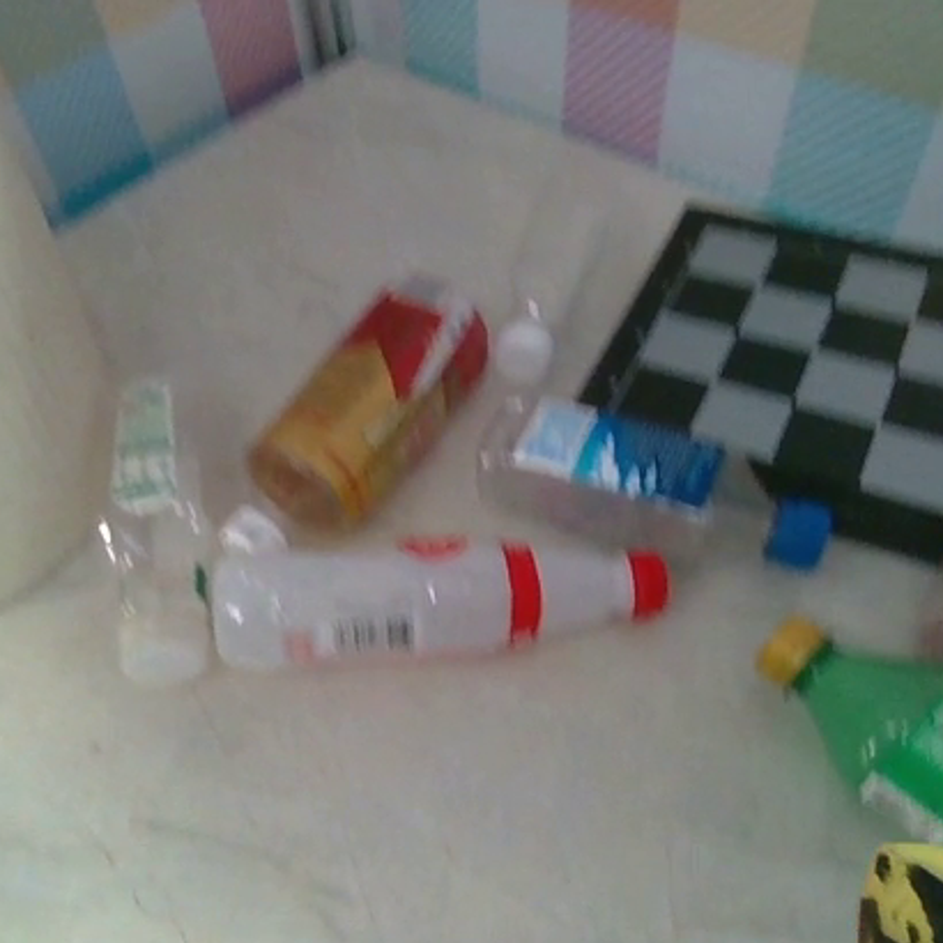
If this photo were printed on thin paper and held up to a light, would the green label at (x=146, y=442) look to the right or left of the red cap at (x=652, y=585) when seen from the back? Right.
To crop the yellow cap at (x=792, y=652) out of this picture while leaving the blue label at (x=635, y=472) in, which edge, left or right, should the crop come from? Right.
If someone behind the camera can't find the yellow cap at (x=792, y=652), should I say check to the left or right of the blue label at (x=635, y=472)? Right.
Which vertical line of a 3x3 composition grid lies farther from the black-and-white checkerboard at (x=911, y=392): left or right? Left.
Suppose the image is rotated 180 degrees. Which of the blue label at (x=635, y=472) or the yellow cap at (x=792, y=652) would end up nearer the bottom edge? The blue label.
